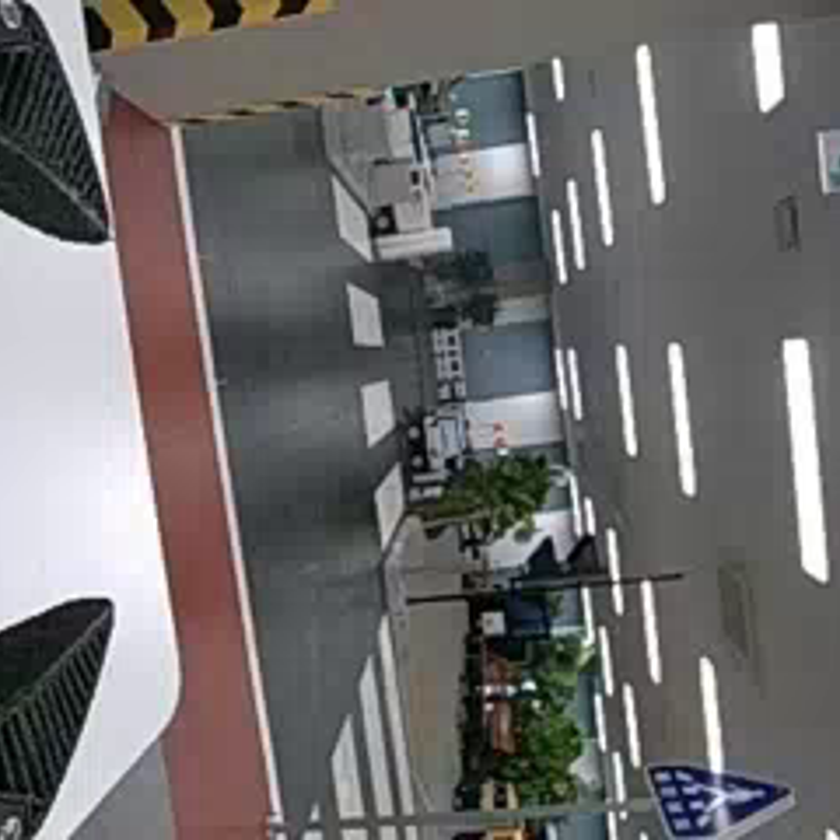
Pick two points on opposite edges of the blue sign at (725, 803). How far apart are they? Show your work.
Actual size ≈ 45.8 cm
Edges: (659, 803), (792, 803)
Size in the image = 792 - 659 = 133 px
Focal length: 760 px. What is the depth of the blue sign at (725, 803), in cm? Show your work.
Depth = focal length × actual size / size in the image = 760 × 45.8 / 133 = 261.7 cm
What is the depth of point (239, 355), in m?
3.72
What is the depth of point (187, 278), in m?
3.15
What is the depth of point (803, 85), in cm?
348.3
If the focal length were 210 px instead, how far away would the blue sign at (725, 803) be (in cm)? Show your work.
Depth = focal length × actual size / size in the image = 210 × 45.8 / 133 = 72.3 cm
